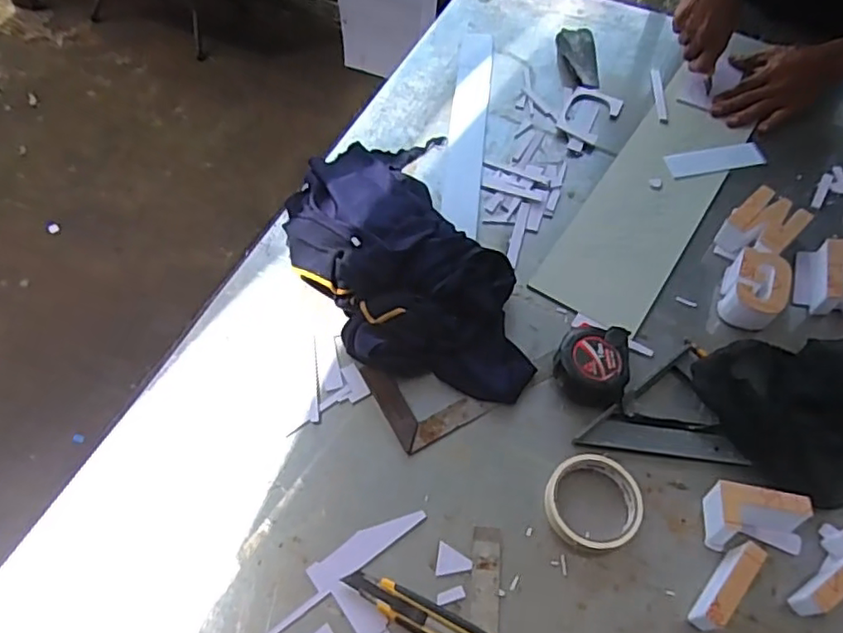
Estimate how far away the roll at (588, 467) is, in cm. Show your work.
Opposite edges: (543, 502), (643, 502)
True span ≈ 9.8 cm
Span in pixels = 643 - 543 = 100 px
Focal length ≈ 620 px
Depth = focal length · true span / span in pixels = 620 · 9.8 / 100 = 60.8 cm
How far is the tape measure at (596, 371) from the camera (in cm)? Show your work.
Opposite edges: (591, 326), (591, 407)
True span ≈ 8.8 cm
Span in pixels = 407 - 326 = 81 px
Depth = focal length · true span / span in pixels = 620 · 8.8 / 81 = 67.4 cm
